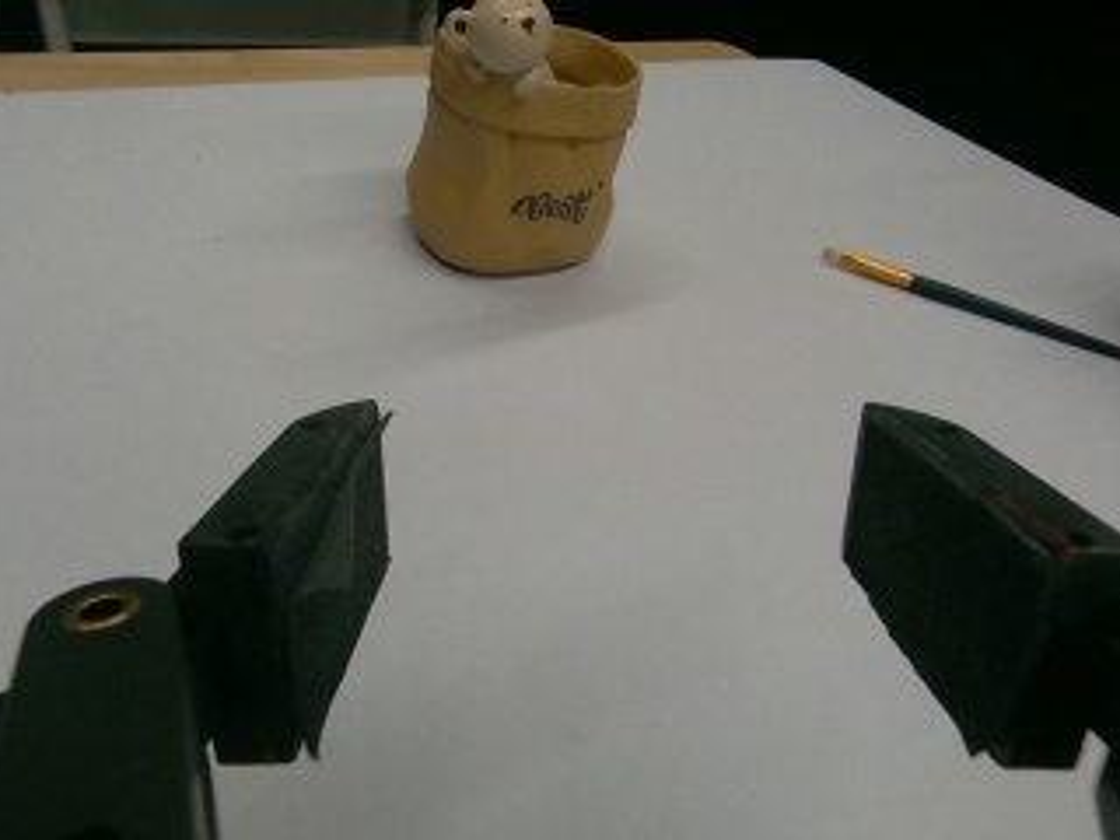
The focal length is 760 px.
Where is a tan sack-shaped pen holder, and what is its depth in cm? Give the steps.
Location: (512, 166)
Edges: (423, 129), (615, 169)
Size in the image = √((615 − 423)² + (169 − 129)²) = 196 px
Real size ≈ 7.4 cm
Depth = focal length × real size / size in the image = 760 × 7.4 / 196 = 28.7 cm
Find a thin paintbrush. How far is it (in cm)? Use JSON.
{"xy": [848, 260], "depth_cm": 37.2}
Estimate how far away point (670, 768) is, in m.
0.17
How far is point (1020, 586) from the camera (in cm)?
7.1
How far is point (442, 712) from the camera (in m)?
0.17
